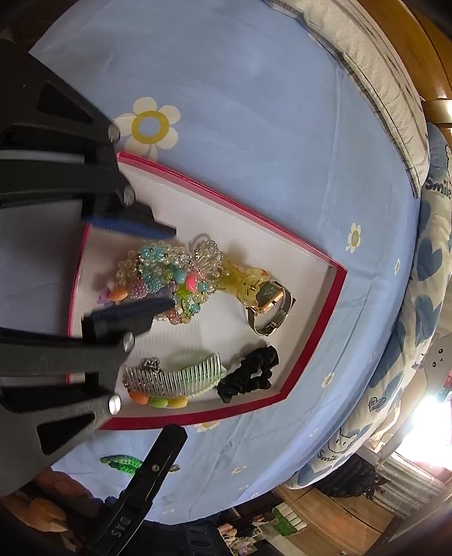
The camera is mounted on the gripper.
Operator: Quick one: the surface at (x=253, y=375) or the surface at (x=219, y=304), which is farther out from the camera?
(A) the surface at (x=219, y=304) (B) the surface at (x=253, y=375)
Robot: B
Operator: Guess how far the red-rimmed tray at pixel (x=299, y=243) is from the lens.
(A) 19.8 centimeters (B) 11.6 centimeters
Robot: A
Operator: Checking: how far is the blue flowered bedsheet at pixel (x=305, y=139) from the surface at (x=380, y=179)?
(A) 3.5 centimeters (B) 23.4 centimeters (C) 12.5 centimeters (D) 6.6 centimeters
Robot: B
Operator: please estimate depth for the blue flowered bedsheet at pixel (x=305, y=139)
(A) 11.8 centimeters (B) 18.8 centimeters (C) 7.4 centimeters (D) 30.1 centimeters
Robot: B
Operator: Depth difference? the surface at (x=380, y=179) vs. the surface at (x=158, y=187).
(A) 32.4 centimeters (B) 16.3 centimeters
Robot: B
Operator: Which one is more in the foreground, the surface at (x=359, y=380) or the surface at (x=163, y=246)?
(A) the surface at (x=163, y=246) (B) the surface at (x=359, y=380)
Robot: A
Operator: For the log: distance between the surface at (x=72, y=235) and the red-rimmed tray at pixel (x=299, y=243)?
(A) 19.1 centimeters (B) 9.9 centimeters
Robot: A
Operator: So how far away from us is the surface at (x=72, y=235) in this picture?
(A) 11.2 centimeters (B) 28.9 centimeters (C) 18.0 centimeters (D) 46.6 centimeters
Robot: A
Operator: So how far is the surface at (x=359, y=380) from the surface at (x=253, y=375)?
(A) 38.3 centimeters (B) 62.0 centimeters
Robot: B
